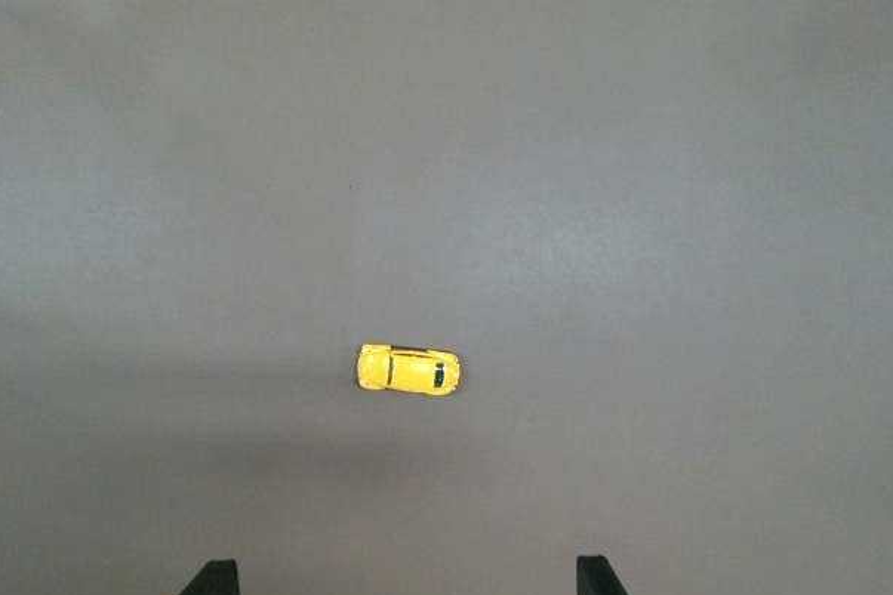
Measured against the claw, the car at pixel (x=400, y=369) lies left.
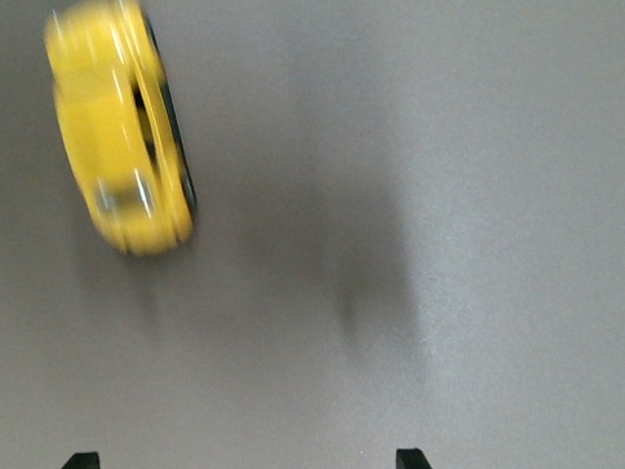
Measured against the claw, the car at pixel (x=112, y=94) lies left.
